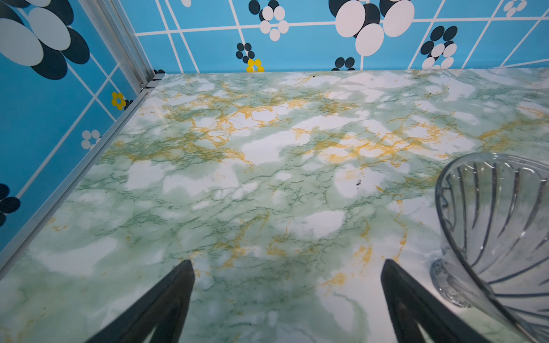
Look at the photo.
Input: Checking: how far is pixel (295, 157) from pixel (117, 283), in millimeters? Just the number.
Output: 199
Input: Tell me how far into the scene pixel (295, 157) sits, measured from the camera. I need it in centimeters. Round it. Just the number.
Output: 24
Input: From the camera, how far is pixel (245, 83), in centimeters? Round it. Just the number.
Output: 36
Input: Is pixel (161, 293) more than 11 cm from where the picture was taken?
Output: No.
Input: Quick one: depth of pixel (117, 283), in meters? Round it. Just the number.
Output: 0.16
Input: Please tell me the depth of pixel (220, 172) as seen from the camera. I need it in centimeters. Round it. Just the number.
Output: 23
